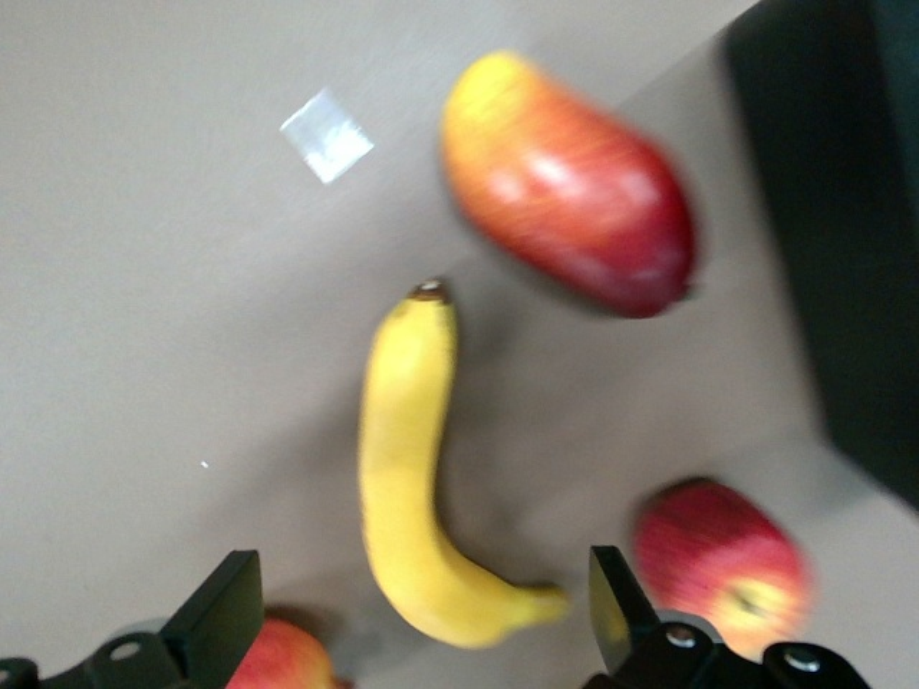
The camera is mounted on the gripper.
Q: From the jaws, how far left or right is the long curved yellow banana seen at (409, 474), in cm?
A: Left 1.3 centimeters.
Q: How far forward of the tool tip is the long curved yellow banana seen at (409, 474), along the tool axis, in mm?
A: 71 millimeters.
